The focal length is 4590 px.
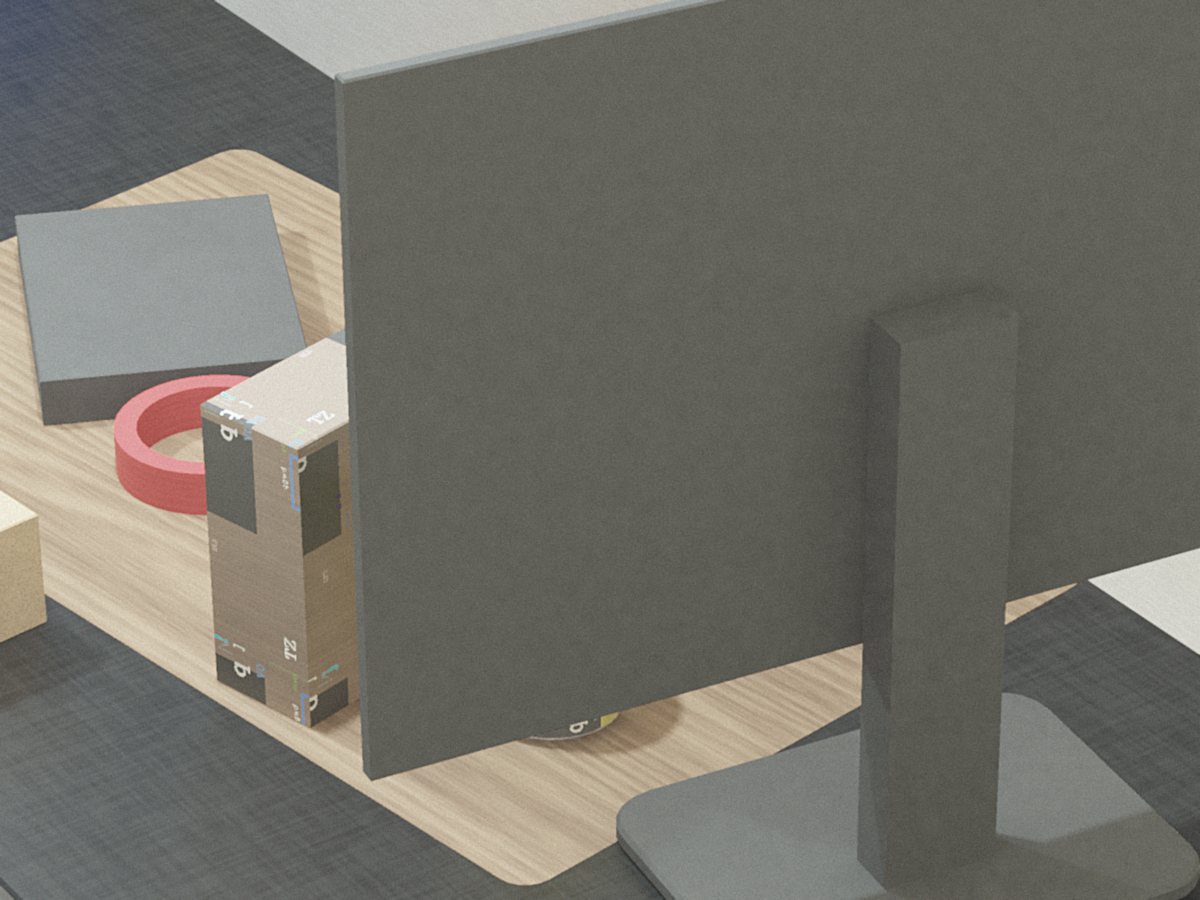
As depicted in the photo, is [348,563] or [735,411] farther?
[348,563]

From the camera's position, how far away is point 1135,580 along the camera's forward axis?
137.53 inches

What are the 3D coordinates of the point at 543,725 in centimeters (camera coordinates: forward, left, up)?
(189.1, 2.3, -11.3)

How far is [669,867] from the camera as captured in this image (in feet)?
6.56

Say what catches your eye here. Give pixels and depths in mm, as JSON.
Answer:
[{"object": "box", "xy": [152, 299], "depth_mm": 2414}]

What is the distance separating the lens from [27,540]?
7.103 feet

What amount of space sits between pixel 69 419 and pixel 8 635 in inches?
8.00

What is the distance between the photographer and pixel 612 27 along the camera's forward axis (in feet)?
5.73

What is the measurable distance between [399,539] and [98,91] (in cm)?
93.7

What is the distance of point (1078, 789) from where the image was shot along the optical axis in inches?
80.69

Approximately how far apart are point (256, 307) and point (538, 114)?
2.218ft

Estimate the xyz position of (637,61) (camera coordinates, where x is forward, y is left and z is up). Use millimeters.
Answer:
(1759, -14, 149)

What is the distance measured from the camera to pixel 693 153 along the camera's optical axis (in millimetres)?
1791

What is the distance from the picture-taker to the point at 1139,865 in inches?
78.71

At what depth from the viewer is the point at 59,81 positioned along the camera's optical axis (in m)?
2.70

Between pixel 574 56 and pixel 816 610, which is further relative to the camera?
pixel 816 610

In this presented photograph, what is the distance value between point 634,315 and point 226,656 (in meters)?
0.40

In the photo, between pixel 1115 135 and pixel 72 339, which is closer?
pixel 1115 135
